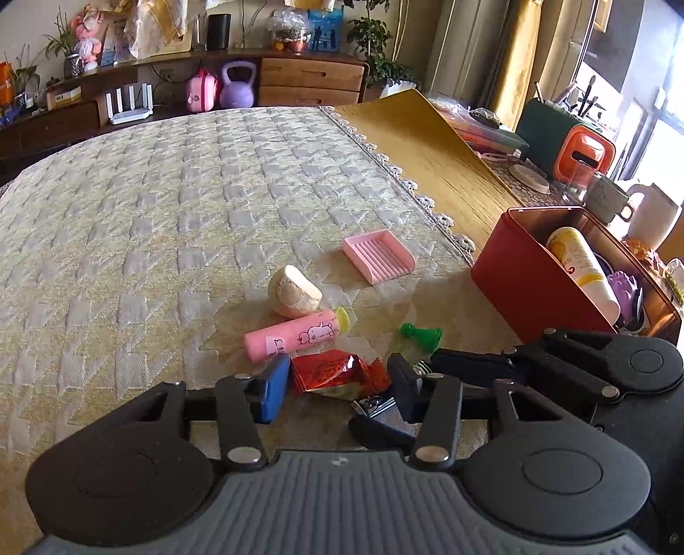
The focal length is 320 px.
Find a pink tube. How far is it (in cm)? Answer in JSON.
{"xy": [290, 336], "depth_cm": 16.5}
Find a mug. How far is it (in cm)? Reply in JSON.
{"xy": [606, 201], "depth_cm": 41.6}
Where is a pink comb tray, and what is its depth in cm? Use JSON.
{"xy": [378, 255], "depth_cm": 23.8}
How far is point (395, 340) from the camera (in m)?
0.191
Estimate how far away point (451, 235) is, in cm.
28.1
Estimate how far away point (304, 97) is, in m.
1.341
